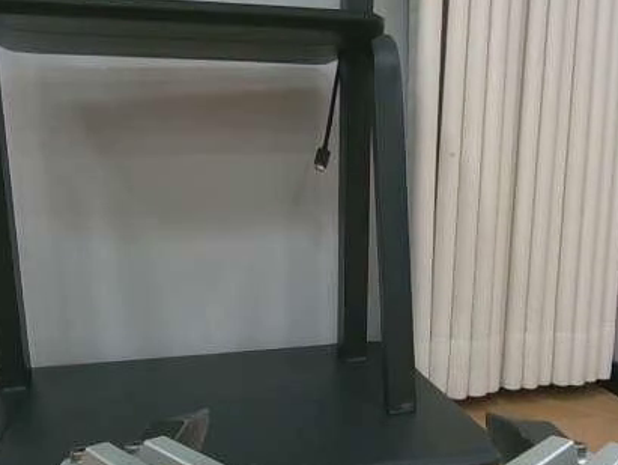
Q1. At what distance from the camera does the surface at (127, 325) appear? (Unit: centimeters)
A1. 98.4 cm

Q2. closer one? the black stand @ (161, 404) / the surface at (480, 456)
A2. The surface at (480, 456)

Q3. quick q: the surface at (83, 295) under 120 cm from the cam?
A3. Yes

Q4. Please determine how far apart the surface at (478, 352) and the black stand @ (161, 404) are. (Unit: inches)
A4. 19.9 in

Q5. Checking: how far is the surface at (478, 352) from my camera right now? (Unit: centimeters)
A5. 94.4 cm

